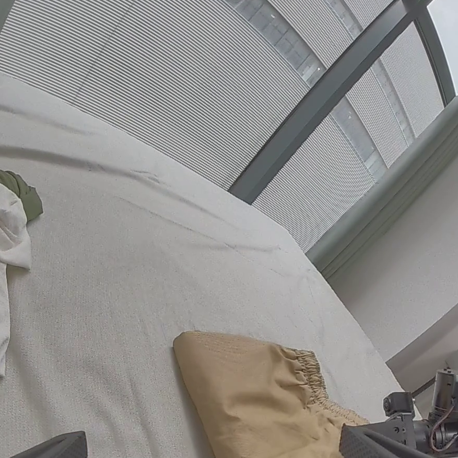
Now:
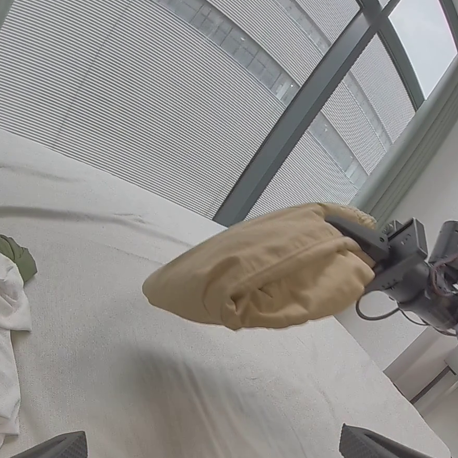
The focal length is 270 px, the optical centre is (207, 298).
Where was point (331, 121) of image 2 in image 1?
[355, 108]
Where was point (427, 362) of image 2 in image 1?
[429, 359]
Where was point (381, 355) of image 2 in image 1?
[385, 346]
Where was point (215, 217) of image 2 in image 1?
[230, 189]
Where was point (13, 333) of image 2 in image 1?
[9, 268]
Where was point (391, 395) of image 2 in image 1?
[392, 386]
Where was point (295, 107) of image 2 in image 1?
[319, 90]
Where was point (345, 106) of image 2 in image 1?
[371, 94]
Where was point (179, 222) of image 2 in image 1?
[195, 188]
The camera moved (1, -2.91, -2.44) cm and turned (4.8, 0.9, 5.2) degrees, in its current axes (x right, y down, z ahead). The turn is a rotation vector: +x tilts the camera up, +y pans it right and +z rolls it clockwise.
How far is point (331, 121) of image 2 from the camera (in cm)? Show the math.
In image 1: (355, 108)
Lens distortion: too large to triangulate
Depth by eye ≈ 127.0 cm
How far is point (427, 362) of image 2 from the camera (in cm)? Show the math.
In image 1: (429, 359)
Lens distortion: too large to triangulate
Depth by eye ≈ 187.1 cm
